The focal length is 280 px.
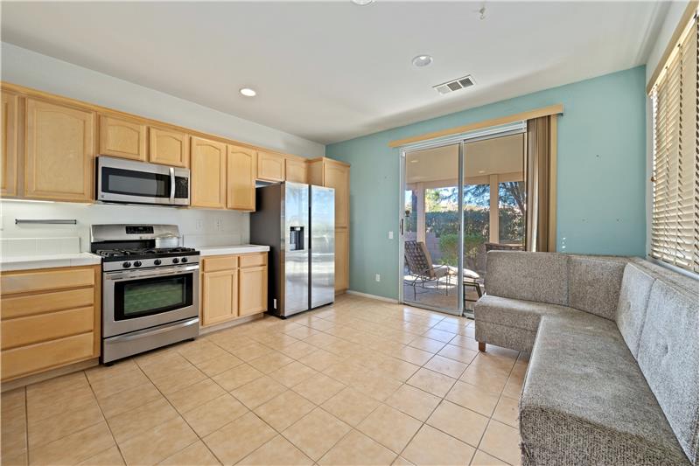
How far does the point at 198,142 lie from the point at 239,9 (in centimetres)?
166

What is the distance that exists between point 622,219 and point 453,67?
2.17 meters

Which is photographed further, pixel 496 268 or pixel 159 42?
pixel 496 268

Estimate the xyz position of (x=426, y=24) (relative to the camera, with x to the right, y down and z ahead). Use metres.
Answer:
(0.57, -1.55, 2.12)

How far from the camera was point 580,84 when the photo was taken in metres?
2.91

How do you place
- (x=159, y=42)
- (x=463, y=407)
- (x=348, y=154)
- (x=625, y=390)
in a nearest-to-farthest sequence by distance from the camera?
(x=625, y=390) → (x=463, y=407) → (x=159, y=42) → (x=348, y=154)

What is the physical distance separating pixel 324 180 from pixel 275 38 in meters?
2.28

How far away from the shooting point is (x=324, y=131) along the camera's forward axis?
4.55 meters

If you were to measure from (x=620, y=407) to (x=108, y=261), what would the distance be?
344 cm

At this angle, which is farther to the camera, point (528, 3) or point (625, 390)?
point (528, 3)

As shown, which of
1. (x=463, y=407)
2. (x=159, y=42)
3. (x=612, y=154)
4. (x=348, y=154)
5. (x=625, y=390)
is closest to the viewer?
(x=625, y=390)

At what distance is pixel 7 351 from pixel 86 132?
70.4 inches

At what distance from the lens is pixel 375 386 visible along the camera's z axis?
84.9 inches

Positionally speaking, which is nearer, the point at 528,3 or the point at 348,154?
the point at 528,3

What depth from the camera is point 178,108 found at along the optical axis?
133 inches

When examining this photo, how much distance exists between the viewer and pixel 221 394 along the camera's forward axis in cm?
204

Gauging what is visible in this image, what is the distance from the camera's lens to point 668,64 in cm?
196

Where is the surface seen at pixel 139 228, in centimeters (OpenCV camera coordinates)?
(-223, -5, 301)

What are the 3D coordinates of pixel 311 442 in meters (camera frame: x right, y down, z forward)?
(-0.22, 1.18, 1.60)

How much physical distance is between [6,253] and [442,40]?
12.9 ft

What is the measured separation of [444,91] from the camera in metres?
3.16

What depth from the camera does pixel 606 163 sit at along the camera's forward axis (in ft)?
9.14

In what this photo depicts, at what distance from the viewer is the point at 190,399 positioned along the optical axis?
1.98 meters
